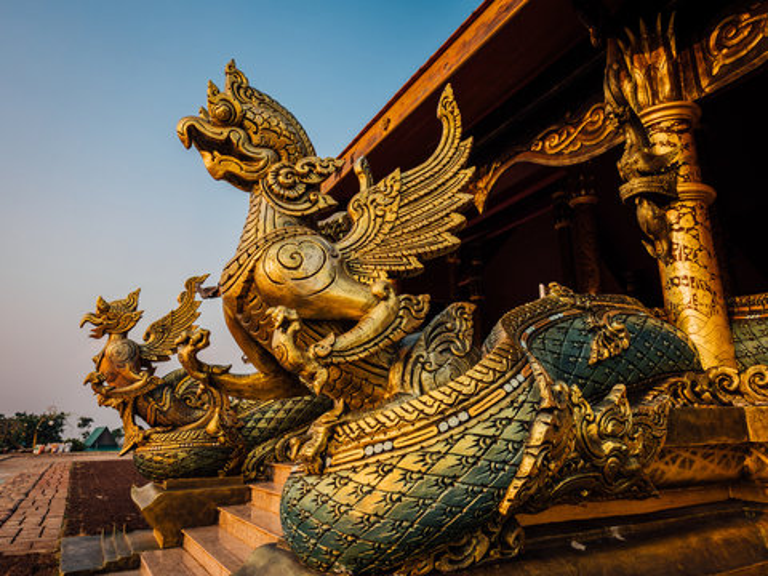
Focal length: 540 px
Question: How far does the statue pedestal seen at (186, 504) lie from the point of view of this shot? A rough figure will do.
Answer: Looks like 4.3 m.

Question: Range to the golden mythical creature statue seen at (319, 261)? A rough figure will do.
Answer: The depth is 2.5 m.

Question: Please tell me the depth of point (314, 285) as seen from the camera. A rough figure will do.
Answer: Its depth is about 2.5 m.

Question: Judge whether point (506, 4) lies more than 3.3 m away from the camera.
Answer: Yes.

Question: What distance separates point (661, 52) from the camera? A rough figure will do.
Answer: I'd say 3.7 m.

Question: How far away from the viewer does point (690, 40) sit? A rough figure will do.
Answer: 3.8 m, roughly.

